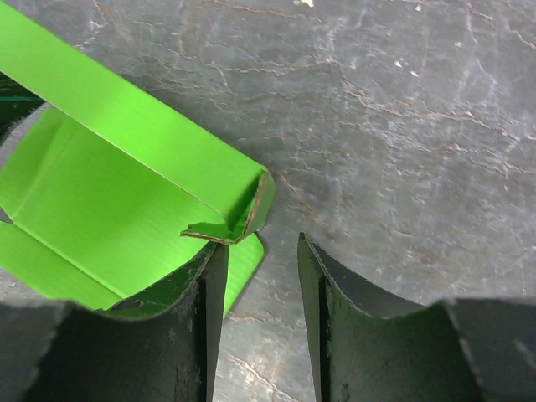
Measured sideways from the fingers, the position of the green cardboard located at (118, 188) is 8.7 centimetres left.
